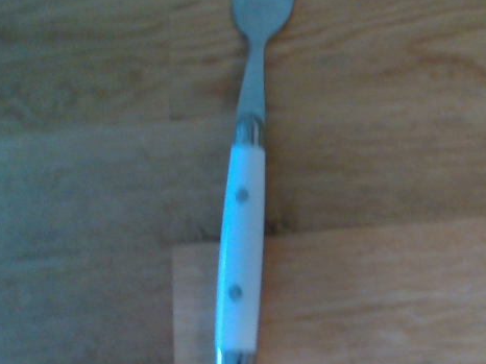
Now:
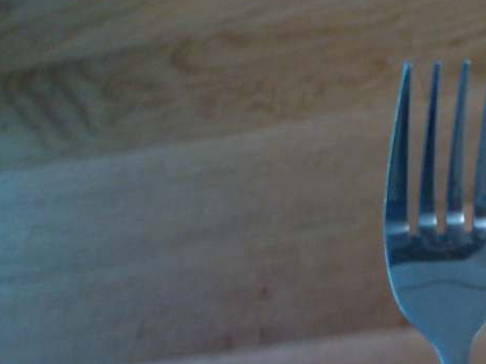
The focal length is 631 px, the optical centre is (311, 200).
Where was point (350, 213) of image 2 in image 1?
[74, 240]
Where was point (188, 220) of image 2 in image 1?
out of view
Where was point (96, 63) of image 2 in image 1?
out of view
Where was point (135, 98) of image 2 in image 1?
out of view
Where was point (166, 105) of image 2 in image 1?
out of view
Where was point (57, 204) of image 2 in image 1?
out of view
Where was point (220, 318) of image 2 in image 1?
out of view
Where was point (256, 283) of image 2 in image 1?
out of view
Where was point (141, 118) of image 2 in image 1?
out of view
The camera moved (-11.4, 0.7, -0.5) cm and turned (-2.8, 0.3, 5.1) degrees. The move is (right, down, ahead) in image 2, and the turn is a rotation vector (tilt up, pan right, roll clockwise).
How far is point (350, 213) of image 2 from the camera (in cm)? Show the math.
In image 1: (74, 240)
Lens distortion: small
With the camera's turn undone = (74, 240) rotated by (2.8, -0.3, -5.1) degrees = (74, 230)
Shift in x = 74 - 350 = -276 px
Pixels from centre = 74 - 311 = -237 px
Depth = (focal length × move right - pixels from centre × move ahead) / shift = (631 × (-11.4) - (-237) × (-0.5)) / (-276) = (-7193.4 - 118.5) / (-276) = -7311.9 / (-276) = 26.5 cm
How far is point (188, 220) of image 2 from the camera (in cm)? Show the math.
In image 1: out of view, so can't triangulate
Estimated depth ≈ 27.4 cm
